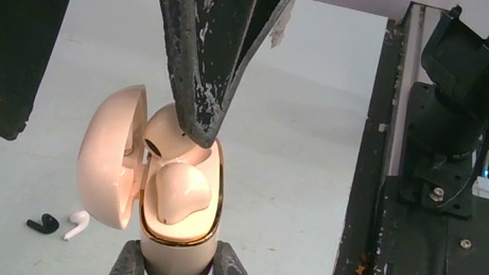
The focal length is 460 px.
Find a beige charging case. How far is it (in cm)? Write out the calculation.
Pixel: (118, 168)
Edge pixels: (85, 136), (217, 234)
Size in the image = √((217 − 85)² + (234 − 136)²) = 164 px
Actual size ≈ 4.2 cm
Distance = focal length × actual size ÷ size in the image = 460 × 4.2 ÷ 164 = 11.8 cm
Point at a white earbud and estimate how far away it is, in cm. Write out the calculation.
Pixel: (180, 183)
Edge pixels: (181, 163), (185, 218)
Size in the image = √((185 − 181)² + (218 − 163)²) = 55 px
Actual size ≈ 1.5 cm
Distance = focal length × actual size ÷ size in the image = 460 × 1.5 ÷ 55 = 12.5 cm
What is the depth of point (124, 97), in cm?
12.8
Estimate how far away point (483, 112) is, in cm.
40.6
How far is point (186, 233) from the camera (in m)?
0.116
